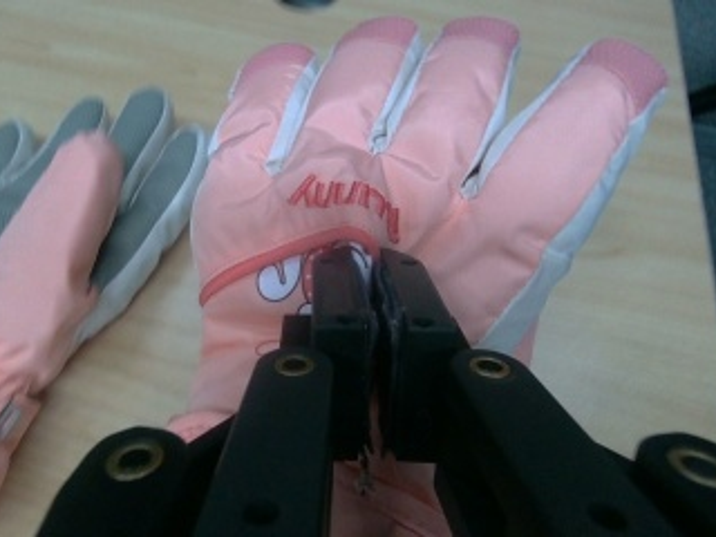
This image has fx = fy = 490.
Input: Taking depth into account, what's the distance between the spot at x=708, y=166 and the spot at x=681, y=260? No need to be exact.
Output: 1093 mm
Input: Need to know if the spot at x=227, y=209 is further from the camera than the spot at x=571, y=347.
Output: no
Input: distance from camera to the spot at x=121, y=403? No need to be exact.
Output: 191 mm
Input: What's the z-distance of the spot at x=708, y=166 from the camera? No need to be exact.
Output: 1135 mm
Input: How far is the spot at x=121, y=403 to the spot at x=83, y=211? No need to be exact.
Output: 79 mm
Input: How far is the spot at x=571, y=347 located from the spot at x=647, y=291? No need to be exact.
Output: 52 mm
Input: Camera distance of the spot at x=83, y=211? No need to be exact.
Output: 179 mm
